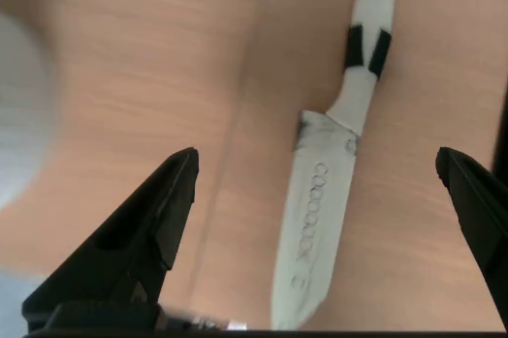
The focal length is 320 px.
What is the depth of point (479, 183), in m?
0.10
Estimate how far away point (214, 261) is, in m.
0.23
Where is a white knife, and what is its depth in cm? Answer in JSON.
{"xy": [331, 130], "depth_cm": 23.0}
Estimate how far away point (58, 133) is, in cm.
23.7
